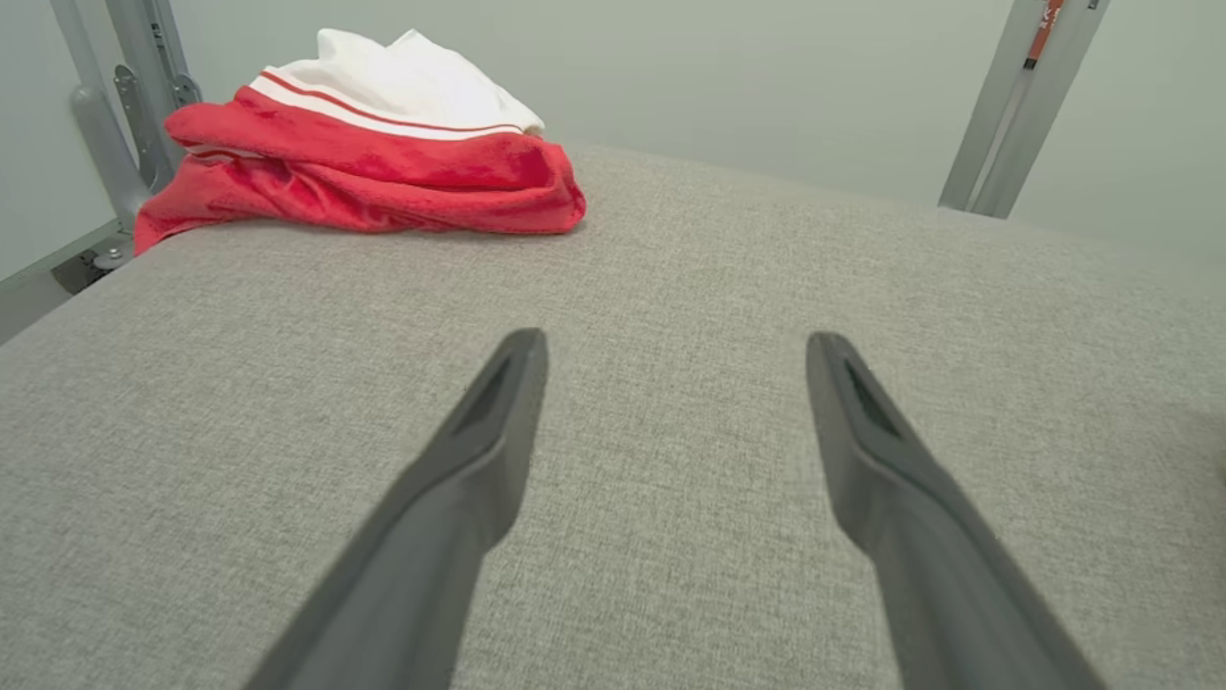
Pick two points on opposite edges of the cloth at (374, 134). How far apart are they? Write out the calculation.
Real size ≈ 19.6 cm
Endpoints: (181, 143), (542, 127)
Size in pixels = √((542 − 181)² + (143 − 127)²) = 361 px
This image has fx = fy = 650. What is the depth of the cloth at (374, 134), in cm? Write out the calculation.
Distance from the camera = focal length × real size / size in pixels = 650 × 19.6 / 361 = 35.3 cm
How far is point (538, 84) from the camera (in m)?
0.758
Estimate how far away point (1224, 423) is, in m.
0.264
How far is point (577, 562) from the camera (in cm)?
19.6
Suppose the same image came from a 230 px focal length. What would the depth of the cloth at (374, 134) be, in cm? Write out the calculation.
Distance from the camera = focal length × real size / size in pixels = 230 × 19.6 / 361 = 12.5 cm
